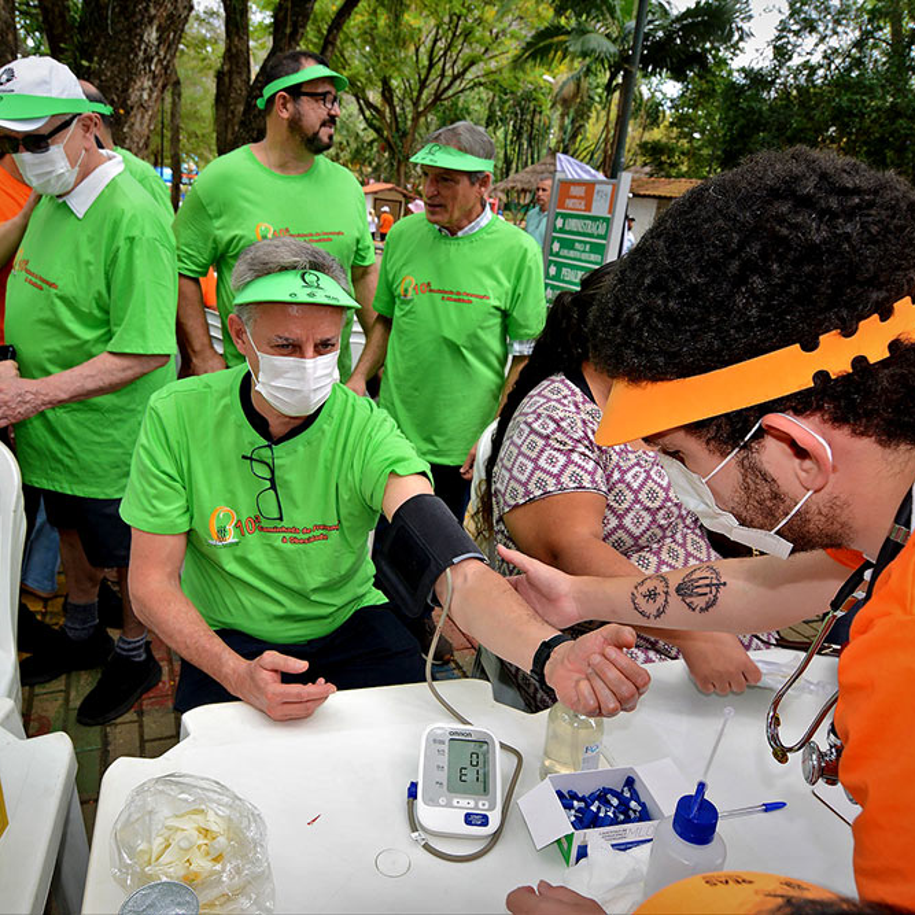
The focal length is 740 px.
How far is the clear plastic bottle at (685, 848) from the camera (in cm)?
112.0
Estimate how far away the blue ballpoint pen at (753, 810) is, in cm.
137.8
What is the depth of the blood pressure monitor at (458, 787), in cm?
132.5
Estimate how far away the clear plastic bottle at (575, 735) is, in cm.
144.9
